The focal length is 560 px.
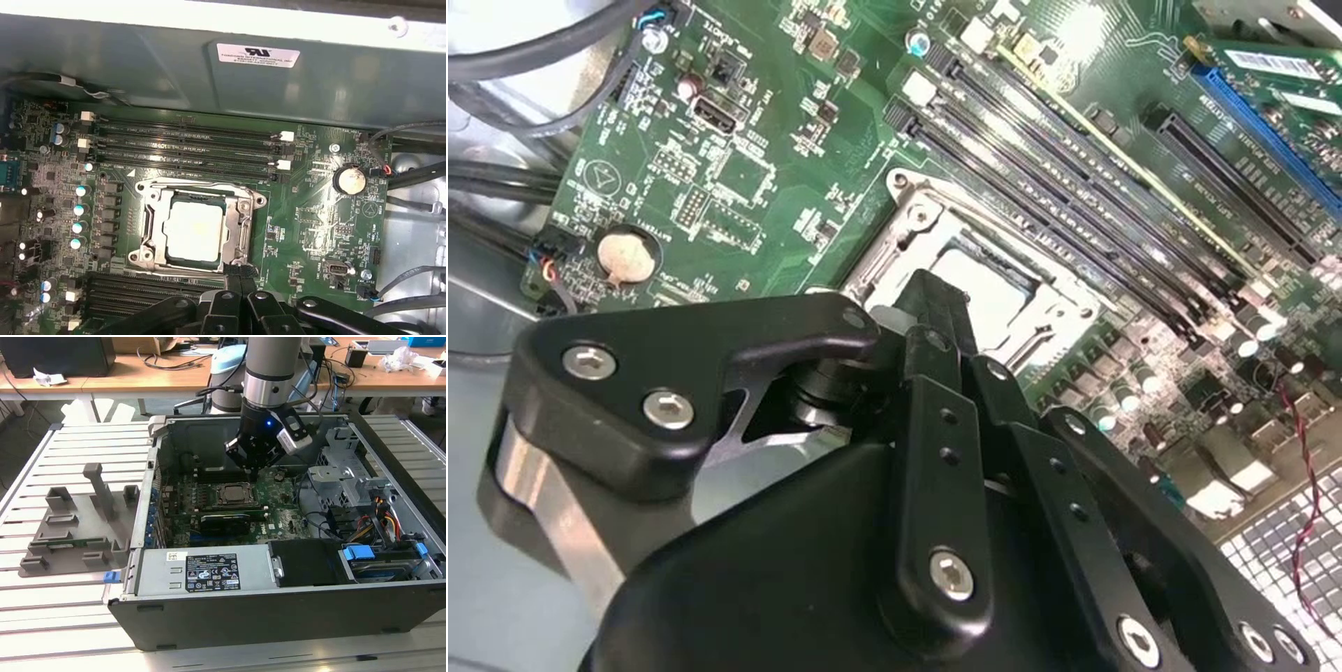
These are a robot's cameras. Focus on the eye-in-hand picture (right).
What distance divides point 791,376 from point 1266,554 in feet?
0.772

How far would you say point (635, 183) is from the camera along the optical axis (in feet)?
0.635

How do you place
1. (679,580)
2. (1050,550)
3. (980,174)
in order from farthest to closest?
(980,174) → (1050,550) → (679,580)

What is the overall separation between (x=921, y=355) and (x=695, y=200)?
4.76 inches

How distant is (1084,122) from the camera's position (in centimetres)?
18.7

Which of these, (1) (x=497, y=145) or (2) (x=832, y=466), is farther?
(1) (x=497, y=145)

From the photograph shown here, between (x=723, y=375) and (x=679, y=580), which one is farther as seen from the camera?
(x=723, y=375)

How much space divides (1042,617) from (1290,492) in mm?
227

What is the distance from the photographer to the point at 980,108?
0.182m

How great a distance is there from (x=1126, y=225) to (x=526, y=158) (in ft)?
0.731

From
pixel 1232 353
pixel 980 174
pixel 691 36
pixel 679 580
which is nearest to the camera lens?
pixel 679 580

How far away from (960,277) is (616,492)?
15.8 cm

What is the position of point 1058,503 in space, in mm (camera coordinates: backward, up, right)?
(-86, -27, 26)

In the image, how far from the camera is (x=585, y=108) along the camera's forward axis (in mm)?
139

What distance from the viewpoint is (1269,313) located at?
23.2cm

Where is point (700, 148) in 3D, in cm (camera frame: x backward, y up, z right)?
(-18.8, 6.2, -6.6)

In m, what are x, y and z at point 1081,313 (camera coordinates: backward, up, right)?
(-0.229, 0.008, 0.078)

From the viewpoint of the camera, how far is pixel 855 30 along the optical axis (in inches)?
6.75

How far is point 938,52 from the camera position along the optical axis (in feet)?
0.566

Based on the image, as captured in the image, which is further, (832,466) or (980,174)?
(980,174)

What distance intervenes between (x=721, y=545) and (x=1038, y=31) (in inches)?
6.91

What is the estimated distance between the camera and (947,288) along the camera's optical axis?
0.533ft

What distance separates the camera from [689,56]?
173mm
